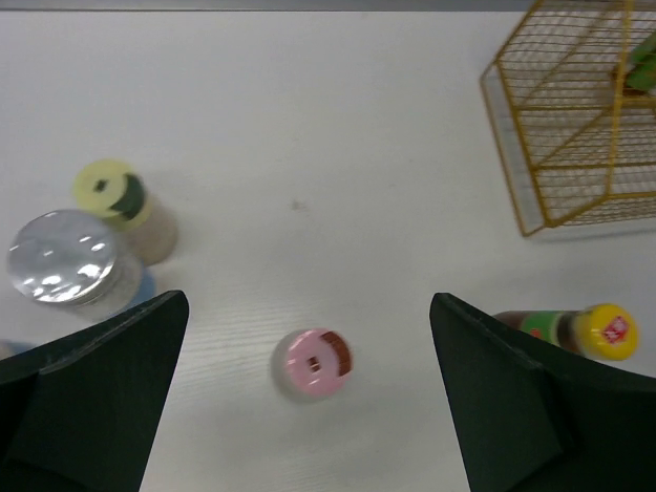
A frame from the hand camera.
the spot at (595, 156) to the spot at (652, 171) straight line (cm): 7.8
measured distance the spot at (531, 122) to the spot at (641, 472) (cm): 52.9
farther one between the spot at (595, 156) and the spot at (86, 296): spot at (595, 156)
the spot at (641, 472) observed depth (cm): 5.6
depth at the spot at (652, 171) (cm): 51.3
depth of the spot at (105, 86) (cm): 43.1
